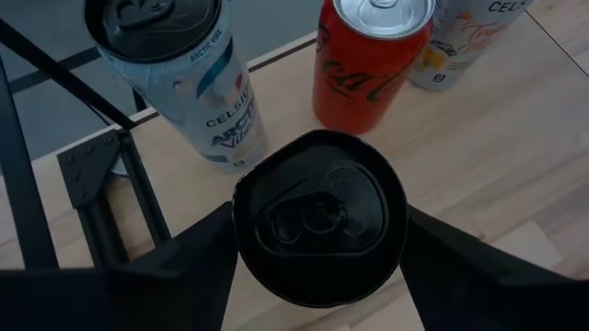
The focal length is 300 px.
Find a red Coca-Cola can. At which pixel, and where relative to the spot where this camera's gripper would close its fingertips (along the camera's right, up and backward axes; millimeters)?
[365, 63], offset (28, 76, -53)

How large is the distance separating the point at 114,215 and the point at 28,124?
1.393 m

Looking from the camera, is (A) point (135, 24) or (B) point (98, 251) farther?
(B) point (98, 251)

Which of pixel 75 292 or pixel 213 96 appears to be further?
pixel 213 96

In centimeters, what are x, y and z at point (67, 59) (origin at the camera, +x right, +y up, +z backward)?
(-105.1, 50.0, -135.2)

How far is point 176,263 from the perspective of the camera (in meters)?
0.061

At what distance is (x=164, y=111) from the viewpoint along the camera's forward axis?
5.76 inches

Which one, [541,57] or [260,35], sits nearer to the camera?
[541,57]

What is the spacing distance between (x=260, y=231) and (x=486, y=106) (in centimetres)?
26.8

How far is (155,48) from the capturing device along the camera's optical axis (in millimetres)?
114

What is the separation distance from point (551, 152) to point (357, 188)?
0.322m

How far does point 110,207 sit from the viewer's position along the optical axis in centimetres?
29.3

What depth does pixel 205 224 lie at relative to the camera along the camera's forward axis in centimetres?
8.2

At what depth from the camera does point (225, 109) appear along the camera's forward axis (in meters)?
0.158

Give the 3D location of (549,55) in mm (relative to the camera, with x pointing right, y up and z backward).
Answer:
(243, 108, -283)

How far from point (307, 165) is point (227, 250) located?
0.117 feet

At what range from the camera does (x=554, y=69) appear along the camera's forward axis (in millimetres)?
279

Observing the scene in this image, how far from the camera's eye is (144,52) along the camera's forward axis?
0.372 ft
